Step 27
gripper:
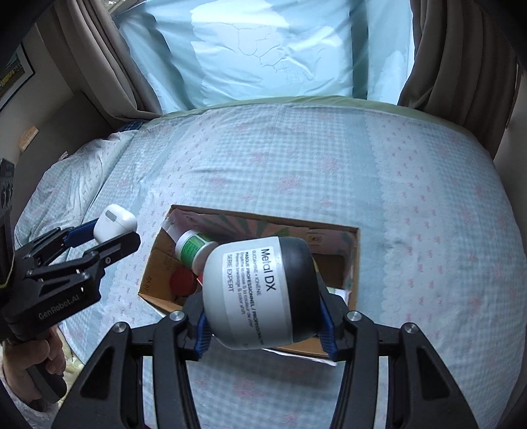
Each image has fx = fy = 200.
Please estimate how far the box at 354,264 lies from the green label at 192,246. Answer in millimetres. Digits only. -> 247
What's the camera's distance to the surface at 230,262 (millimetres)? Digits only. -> 86
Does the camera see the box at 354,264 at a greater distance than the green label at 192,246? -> no
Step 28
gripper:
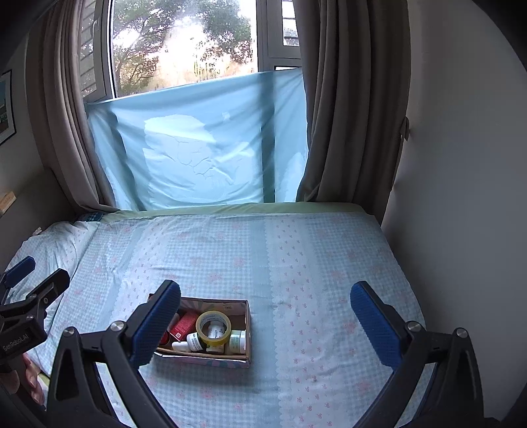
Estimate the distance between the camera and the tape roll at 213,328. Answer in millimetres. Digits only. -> 502
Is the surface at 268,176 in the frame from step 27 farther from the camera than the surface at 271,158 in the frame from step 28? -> no
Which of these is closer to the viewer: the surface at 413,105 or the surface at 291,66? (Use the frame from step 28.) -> surface at 413,105
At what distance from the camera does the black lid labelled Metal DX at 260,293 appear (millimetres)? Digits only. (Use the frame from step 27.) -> 76
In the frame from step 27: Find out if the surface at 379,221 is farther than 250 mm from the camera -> yes
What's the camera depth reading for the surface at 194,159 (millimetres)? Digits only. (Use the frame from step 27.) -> 533
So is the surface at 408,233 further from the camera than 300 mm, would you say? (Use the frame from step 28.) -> yes
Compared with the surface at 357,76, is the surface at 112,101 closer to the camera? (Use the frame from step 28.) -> no
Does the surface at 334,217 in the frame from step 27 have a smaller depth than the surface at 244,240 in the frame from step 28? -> yes
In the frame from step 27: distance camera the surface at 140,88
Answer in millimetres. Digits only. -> 730
